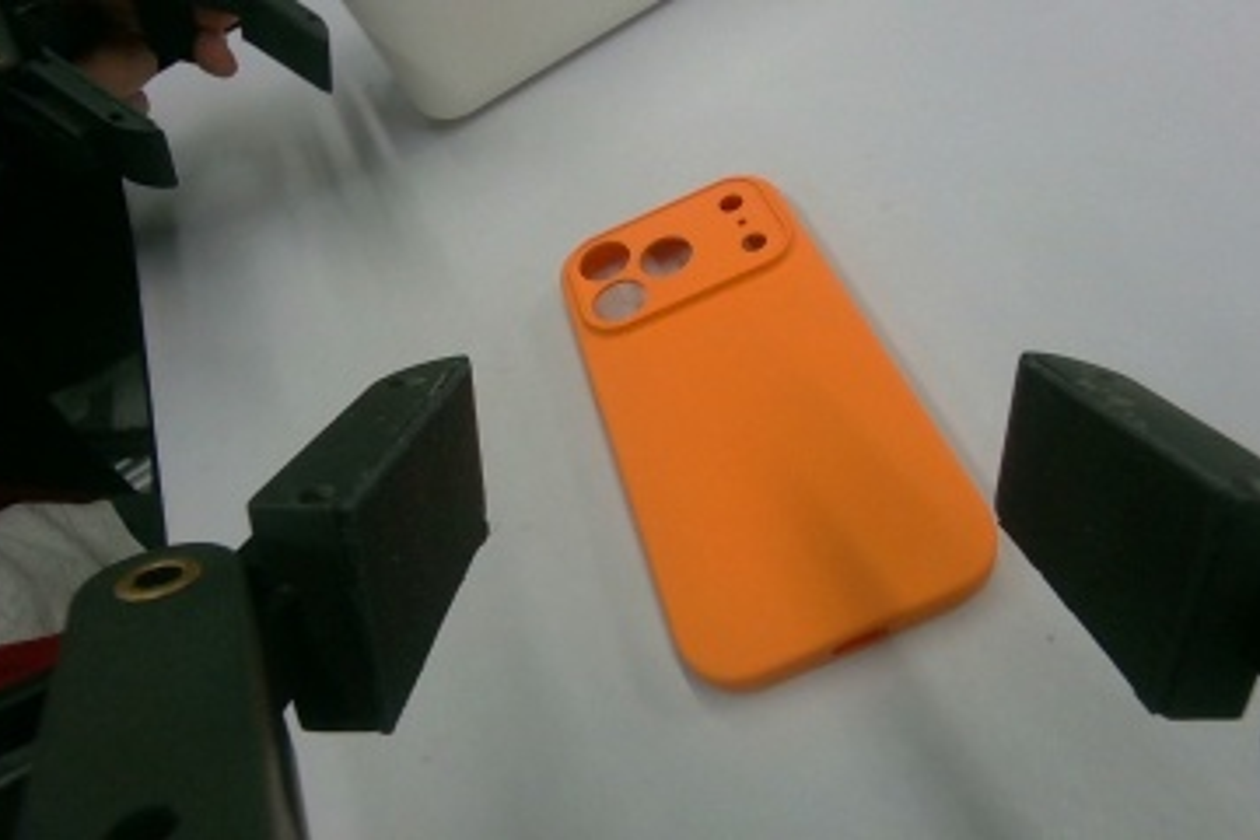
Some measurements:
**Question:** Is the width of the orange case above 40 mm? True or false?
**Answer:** true

